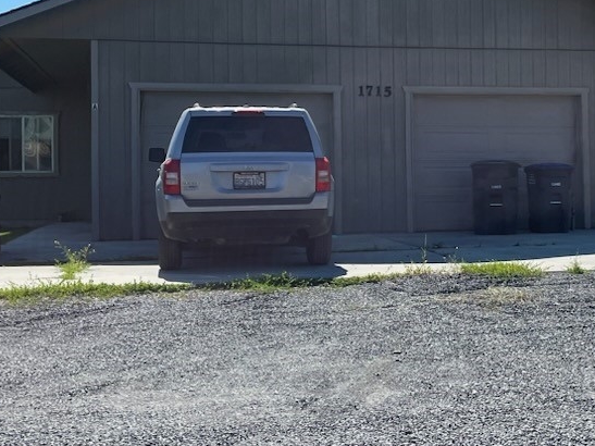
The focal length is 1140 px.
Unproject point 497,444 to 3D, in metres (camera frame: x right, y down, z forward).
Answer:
(0.89, 0.99, 5.06)

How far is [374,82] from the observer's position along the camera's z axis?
16859 mm

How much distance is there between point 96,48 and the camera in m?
16.2

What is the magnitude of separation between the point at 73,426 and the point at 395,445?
1.58 m

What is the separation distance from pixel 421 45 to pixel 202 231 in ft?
21.0

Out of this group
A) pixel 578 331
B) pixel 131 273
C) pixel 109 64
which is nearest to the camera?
pixel 578 331

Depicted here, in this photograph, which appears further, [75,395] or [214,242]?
[214,242]

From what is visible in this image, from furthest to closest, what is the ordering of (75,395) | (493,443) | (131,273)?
1. (131,273)
2. (75,395)
3. (493,443)

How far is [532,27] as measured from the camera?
56.2 ft

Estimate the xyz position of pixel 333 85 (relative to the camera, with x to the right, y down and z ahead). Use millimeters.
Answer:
(530, -2029, 16709)

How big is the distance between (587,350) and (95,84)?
34.5ft

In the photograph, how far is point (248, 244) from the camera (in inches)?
541

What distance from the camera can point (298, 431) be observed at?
5.37 metres

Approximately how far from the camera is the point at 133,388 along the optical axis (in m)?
6.43

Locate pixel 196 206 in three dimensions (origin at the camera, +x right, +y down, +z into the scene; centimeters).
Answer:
(-102, -18, 1180)

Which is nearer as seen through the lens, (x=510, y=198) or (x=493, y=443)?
(x=493, y=443)

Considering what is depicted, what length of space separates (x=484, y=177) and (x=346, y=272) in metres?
5.35

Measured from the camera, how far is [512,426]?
534 cm

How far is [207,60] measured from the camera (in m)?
16.5

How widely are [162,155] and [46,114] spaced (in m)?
12.3

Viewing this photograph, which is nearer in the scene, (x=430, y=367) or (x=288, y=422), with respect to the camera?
(x=288, y=422)

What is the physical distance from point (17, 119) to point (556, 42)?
12045mm

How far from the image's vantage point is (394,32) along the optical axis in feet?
55.3
